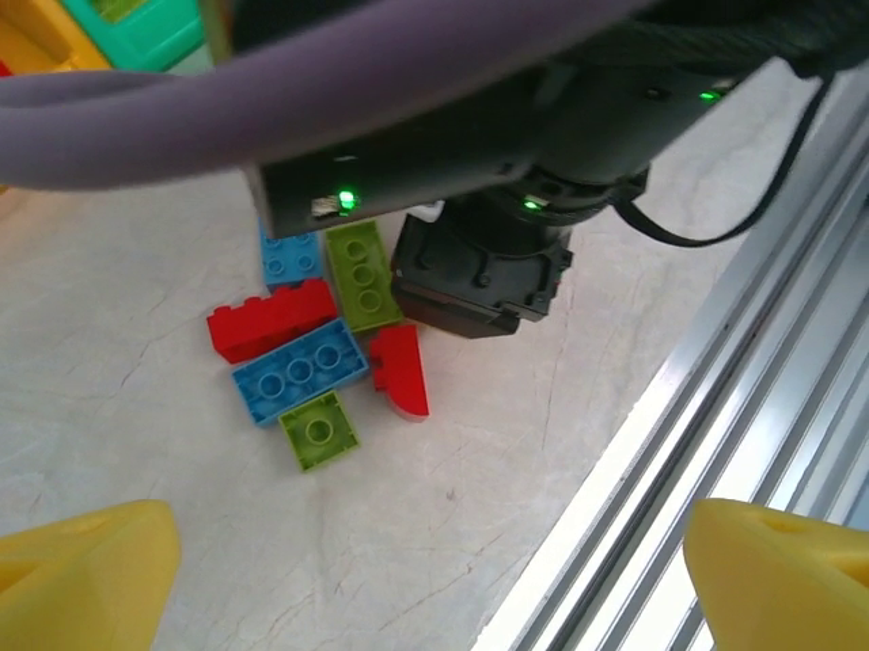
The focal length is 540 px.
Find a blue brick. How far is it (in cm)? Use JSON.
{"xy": [302, 370], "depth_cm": 27.4}
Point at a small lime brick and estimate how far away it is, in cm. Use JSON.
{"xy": [318, 429], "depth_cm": 26.9}
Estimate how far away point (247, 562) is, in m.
0.266
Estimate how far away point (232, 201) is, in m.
0.321
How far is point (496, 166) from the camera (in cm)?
11.5
